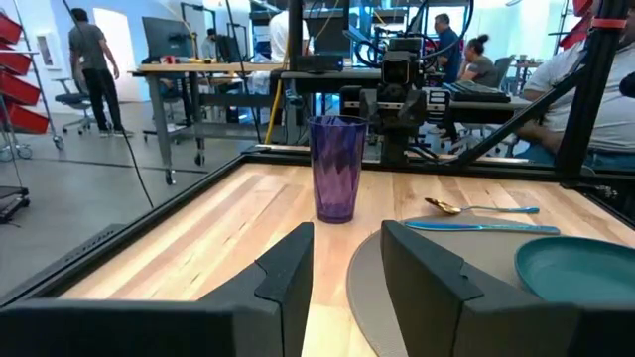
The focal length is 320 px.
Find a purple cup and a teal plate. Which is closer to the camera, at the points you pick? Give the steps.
Purple cup: pixel (338, 130), depth: about 44.9 cm
Teal plate: pixel (571, 269), depth: about 38.5 cm
Compare the depths: 38.5 < 44.9
Closer: teal plate
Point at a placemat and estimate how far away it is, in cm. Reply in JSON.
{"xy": [486, 248], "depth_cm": 44.4}
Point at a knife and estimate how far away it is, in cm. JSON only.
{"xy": [442, 227], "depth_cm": 49.7}
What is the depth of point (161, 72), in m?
2.818
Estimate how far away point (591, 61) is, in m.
0.620
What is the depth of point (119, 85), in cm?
484.7
